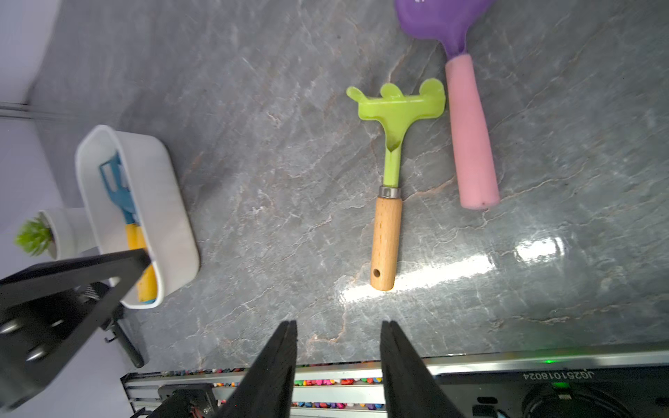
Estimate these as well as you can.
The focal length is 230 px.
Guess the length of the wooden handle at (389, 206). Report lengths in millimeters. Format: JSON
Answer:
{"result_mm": 77}
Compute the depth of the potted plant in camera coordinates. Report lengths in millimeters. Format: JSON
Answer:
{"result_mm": 402}
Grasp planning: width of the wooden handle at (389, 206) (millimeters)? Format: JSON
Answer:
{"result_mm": 22}
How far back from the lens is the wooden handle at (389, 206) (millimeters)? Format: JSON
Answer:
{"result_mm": 200}
